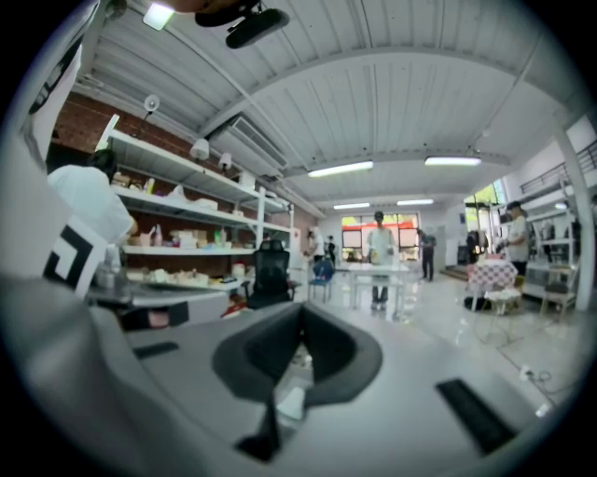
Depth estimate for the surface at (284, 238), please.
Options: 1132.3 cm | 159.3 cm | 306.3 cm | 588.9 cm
306.3 cm
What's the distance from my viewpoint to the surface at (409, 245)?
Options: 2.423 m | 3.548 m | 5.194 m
5.194 m
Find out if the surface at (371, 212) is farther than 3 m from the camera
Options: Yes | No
Yes
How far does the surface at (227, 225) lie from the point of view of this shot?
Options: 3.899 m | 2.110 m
2.110 m
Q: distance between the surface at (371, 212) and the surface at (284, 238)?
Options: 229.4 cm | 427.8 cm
427.8 cm
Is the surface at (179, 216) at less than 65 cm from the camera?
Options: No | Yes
No
